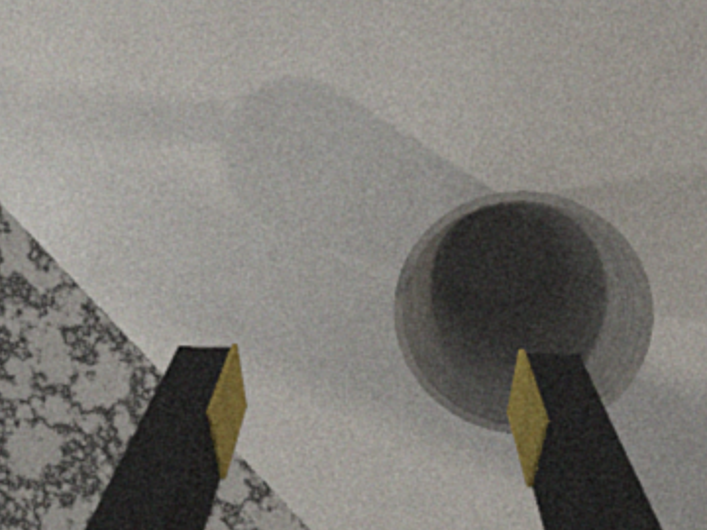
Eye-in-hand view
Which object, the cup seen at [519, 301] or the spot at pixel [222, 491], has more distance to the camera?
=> The spot at pixel [222, 491]
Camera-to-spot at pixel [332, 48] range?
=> About 26.2 cm
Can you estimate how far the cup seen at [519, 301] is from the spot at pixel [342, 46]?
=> About 15.9 cm
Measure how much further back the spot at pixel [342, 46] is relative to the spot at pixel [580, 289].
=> About 5.6 cm
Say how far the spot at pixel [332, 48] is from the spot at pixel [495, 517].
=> About 27.1 cm
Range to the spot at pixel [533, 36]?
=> About 24.1 cm
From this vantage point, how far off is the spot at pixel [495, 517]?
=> About 29.6 cm
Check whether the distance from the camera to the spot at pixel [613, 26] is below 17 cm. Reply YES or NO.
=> NO
